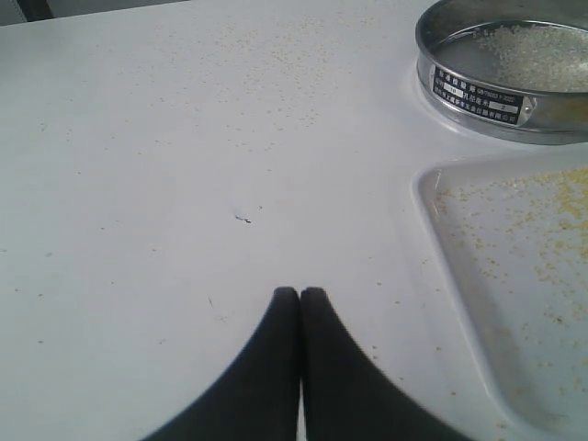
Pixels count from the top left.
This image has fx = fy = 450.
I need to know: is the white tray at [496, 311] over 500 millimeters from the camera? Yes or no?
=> No.
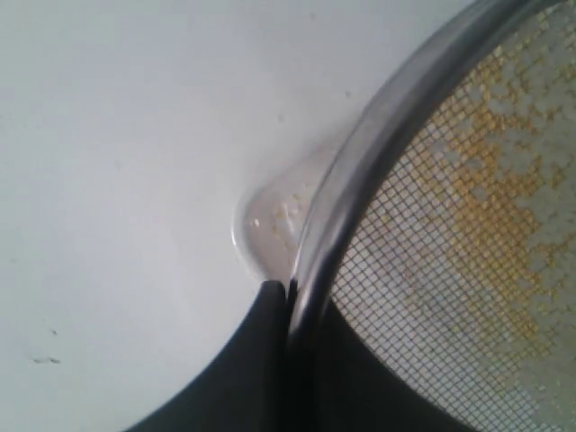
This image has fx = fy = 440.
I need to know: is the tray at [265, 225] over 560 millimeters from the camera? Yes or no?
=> No.
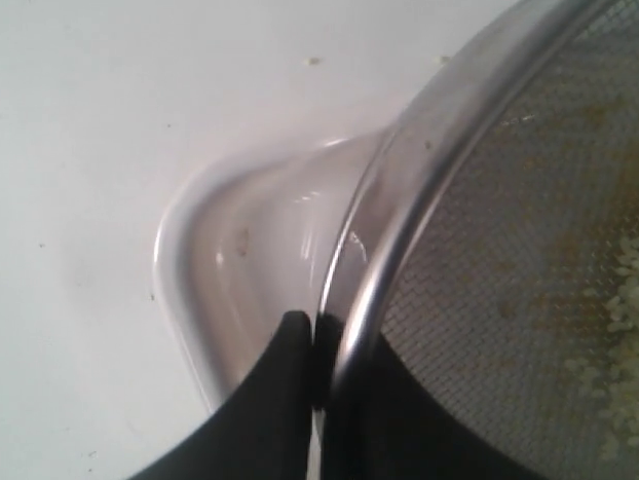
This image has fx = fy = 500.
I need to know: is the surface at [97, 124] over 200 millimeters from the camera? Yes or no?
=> No.
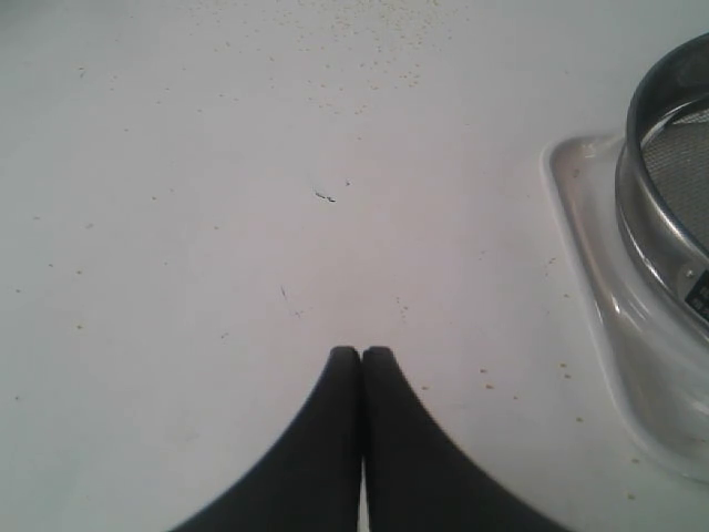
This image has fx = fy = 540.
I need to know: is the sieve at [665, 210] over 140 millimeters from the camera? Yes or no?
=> Yes.
